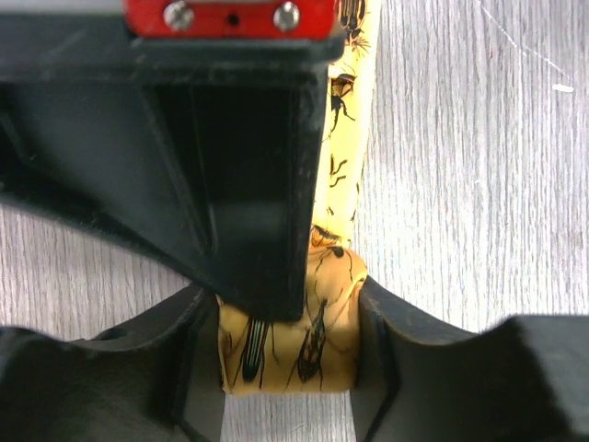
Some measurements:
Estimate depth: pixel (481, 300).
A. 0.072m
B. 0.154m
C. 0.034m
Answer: B.
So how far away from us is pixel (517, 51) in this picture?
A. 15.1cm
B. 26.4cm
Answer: A.
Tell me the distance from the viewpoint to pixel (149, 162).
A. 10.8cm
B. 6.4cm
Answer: B.
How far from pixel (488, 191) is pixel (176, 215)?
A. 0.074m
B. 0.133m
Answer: B.
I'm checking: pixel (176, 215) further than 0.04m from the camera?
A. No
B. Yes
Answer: B.
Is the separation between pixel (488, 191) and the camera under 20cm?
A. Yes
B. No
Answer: A.
